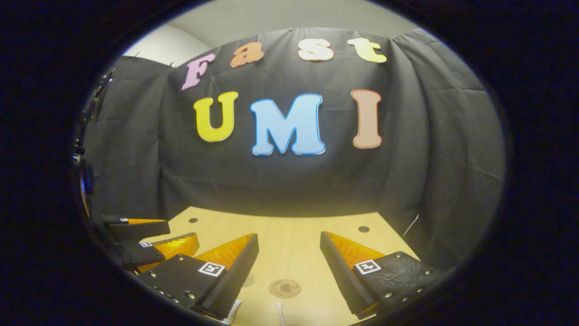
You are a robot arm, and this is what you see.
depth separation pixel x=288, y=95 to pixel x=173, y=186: 9.4 inches.
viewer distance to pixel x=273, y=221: 28.1 inches.
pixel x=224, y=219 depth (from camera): 28.6 inches.
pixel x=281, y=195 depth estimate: 28.7 inches.
